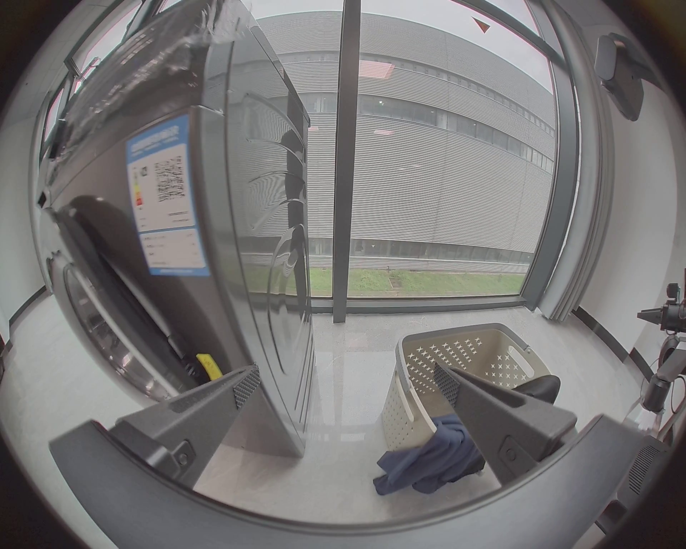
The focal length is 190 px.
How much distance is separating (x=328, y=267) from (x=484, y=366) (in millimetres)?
788

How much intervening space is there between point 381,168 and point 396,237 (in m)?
0.34

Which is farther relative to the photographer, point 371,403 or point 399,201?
point 399,201

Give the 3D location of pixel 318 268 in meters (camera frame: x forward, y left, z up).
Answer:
(0.952, 0.125, 0.029)

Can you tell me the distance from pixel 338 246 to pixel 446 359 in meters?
0.57

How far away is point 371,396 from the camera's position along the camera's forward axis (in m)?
0.59

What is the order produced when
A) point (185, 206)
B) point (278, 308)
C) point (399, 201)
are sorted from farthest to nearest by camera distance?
point (399, 201) → point (278, 308) → point (185, 206)

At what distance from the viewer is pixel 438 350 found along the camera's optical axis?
450mm

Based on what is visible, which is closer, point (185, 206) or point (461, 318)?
point (185, 206)

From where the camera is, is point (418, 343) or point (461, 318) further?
point (461, 318)

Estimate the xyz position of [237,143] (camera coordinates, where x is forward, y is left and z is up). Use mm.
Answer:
(113, 81, 101)

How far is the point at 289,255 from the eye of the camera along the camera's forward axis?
302 millimetres

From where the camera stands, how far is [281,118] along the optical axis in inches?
7.62

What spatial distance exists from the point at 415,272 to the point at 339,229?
544mm

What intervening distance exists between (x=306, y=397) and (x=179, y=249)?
0.52 m

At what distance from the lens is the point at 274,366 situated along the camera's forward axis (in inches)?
8.93

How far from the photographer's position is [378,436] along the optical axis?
45.8 cm

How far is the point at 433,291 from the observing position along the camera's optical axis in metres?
1.09

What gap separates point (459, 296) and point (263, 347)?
126.9 centimetres

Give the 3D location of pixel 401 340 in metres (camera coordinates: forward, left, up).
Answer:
(0.392, -0.131, -0.147)

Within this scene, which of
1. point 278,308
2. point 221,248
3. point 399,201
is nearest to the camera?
point 221,248

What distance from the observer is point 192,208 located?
9.4 cm

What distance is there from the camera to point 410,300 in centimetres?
107.1
